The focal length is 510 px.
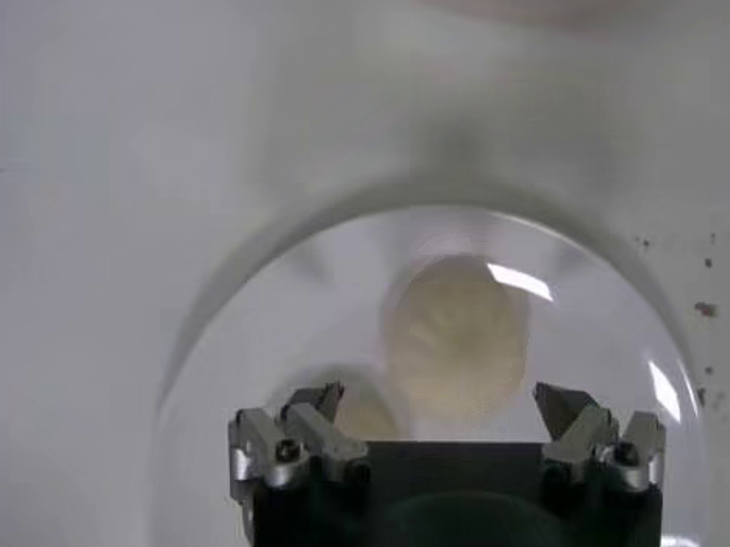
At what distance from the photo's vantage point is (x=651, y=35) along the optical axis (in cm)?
29.7

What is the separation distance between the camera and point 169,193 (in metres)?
0.298

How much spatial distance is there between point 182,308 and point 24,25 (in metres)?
0.178

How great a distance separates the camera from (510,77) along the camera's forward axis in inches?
11.68

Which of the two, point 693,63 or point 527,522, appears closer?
point 527,522

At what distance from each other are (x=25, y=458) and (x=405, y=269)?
234 mm

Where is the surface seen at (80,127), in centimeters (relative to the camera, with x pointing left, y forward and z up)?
(15.7, 29.9, 8.1)

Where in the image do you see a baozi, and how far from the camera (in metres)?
[455, 336], 0.294 metres

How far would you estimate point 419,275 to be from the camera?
28.8 cm

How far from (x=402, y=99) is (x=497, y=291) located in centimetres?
12.5

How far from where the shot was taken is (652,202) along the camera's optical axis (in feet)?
0.984

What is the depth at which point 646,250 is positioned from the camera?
0.301 metres

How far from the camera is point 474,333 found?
293mm

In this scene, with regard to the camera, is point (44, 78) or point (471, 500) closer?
point (471, 500)

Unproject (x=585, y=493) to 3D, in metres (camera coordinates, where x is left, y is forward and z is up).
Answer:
(-0.063, 0.140, -0.063)

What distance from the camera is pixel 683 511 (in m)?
0.283

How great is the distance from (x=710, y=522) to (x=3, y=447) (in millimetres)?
423
